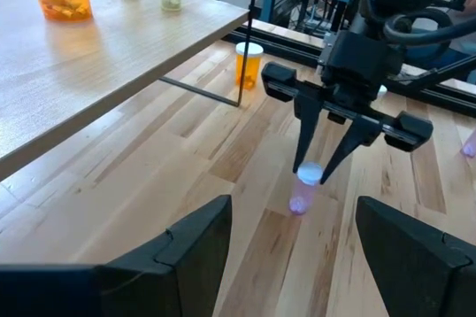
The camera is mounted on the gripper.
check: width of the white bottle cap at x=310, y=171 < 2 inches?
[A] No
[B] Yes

B

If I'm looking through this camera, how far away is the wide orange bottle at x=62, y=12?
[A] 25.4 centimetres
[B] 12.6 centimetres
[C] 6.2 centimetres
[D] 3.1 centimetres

A

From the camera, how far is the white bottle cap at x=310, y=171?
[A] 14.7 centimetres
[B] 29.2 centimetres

B

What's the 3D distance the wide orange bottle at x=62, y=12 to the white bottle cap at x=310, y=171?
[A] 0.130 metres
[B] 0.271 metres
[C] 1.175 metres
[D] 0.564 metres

B

